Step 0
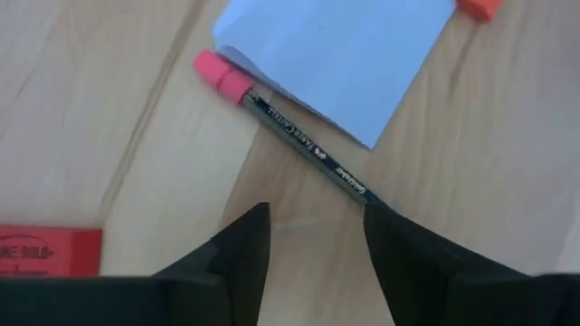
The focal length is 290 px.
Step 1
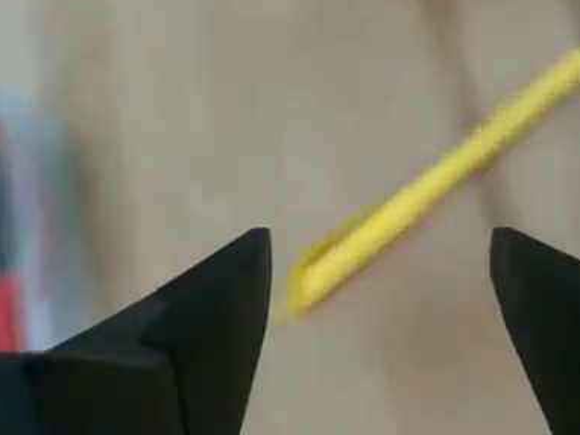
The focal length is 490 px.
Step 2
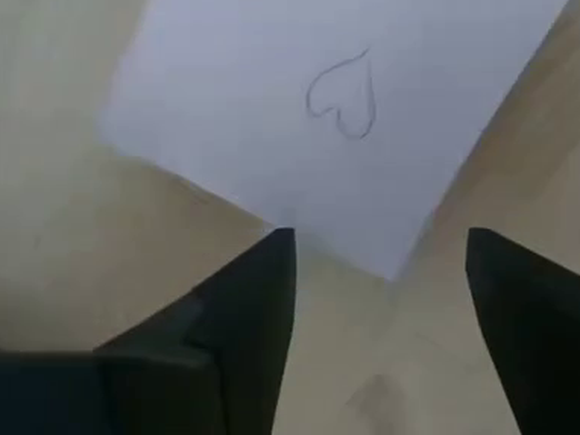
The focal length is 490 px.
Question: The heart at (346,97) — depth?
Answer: about 10.3 centimetres

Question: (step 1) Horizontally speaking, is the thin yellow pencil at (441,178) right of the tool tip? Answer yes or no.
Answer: yes

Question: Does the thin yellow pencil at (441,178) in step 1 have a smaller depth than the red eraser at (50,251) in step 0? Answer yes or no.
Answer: no

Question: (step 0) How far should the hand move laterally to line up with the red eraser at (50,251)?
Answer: left: 10.4 centimetres

